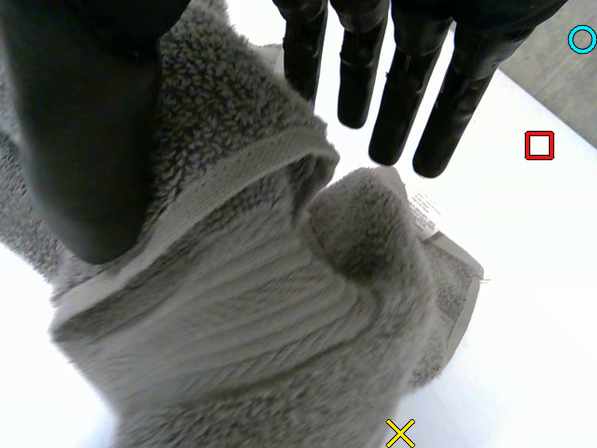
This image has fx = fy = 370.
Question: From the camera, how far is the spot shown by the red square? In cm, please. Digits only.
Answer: 49.0

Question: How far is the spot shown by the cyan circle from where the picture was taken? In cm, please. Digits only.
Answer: 54.1

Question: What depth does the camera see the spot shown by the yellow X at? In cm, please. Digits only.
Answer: 25.7

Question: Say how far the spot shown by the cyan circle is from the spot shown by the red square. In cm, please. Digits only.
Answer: 20.0

